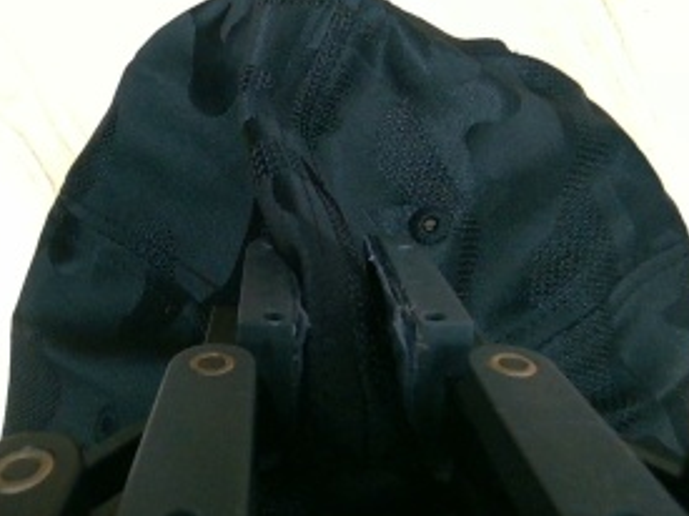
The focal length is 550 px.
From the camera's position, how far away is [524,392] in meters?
0.068

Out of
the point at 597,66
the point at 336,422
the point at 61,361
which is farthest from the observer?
the point at 597,66

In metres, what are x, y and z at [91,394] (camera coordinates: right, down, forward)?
(-0.055, 0.030, 0.114)

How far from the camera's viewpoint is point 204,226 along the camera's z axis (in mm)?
120

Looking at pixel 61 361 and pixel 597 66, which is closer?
pixel 61 361

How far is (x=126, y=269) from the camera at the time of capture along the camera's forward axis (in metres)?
0.120

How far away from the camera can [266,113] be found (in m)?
0.111

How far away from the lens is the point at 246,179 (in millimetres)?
119

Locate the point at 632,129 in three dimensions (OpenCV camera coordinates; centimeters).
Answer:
(11.8, -5.4, 23.6)

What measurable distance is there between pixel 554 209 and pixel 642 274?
0.96 inches

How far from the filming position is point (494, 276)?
0.121 meters

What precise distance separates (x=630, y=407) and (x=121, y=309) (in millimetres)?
108

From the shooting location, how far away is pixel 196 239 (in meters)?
0.119

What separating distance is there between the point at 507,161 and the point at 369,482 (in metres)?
0.079

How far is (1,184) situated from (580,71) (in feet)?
0.770

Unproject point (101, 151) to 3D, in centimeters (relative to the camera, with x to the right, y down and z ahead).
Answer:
(-5.8, -2.5, 12.3)

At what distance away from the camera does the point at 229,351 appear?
7.3cm

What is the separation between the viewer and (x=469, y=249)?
0.120 m

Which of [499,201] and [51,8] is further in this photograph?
[51,8]

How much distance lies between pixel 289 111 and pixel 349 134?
0.047 feet

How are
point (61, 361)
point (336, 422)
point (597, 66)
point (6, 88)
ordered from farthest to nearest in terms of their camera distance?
point (597, 66) > point (6, 88) > point (61, 361) > point (336, 422)

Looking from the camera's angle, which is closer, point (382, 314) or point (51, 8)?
point (382, 314)
